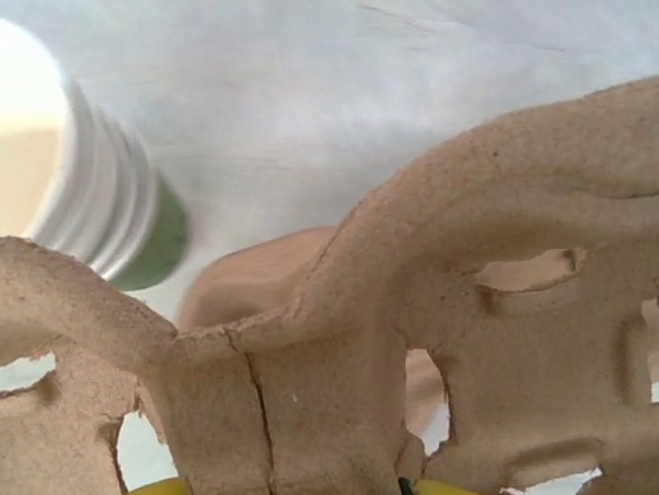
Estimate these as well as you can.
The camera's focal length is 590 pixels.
<question>Would you say pixel [401, 165] or the cup carrier @ [542, 224] is farther from the camera?
A) the cup carrier @ [542, 224]
B) pixel [401, 165]</question>
<answer>B</answer>
<question>Estimate the distance between the camera and pixel [32, 258].
A) 2.6 cm
B) 6.8 cm
C) 4.2 cm</question>
<answer>B</answer>
<question>What's the range from the camera to pixel [459, 467]?
A) 10.9 cm
B) 3.2 cm
C) 5.9 cm
D) 1.8 cm</question>
<answer>A</answer>
